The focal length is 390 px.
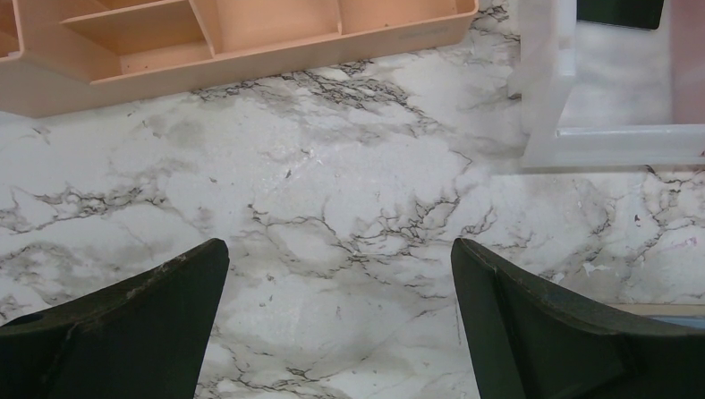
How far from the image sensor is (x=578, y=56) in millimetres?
258

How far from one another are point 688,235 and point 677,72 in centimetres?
10.9

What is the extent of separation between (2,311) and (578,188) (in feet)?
1.405

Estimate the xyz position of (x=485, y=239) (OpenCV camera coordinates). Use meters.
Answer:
(0.092, 0.027, 0.265)

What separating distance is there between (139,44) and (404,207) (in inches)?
8.32

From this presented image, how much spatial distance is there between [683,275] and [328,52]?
0.281 m

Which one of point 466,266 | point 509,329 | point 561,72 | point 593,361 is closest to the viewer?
point 593,361

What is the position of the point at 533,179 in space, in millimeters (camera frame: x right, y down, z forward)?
(124, -14, 262)

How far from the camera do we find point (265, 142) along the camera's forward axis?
27.7 centimetres

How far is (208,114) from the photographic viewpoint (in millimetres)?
281

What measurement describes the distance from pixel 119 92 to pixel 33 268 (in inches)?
5.93

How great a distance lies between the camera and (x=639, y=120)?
0.835 feet

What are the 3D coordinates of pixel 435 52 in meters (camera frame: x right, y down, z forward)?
(0.058, -0.103, 0.268)

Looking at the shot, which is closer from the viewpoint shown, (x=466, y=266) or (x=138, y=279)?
(x=138, y=279)

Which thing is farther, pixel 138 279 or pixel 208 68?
pixel 208 68

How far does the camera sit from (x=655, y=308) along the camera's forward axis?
0.255 meters

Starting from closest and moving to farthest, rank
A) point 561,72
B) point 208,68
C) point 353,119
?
1. point 561,72
2. point 208,68
3. point 353,119

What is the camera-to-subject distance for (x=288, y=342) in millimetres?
276

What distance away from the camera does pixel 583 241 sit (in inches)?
10.22

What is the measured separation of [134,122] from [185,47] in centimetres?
6.7

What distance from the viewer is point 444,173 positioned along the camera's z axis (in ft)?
0.877

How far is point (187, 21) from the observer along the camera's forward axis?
24.2 cm

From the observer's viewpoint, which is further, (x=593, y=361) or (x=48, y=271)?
(x=48, y=271)
